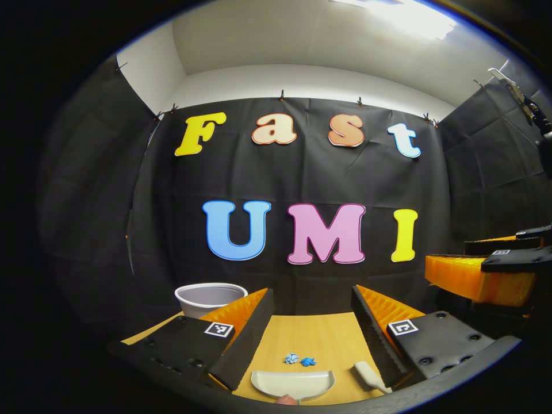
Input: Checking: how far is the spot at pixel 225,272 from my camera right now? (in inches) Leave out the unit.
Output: 32
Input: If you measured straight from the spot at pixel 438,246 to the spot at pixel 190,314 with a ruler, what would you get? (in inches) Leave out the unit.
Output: 44
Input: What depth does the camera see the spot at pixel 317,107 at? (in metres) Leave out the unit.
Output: 0.98
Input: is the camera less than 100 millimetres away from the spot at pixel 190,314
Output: No.
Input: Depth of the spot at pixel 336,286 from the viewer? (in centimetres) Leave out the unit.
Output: 74
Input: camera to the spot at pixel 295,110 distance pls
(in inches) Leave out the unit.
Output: 39
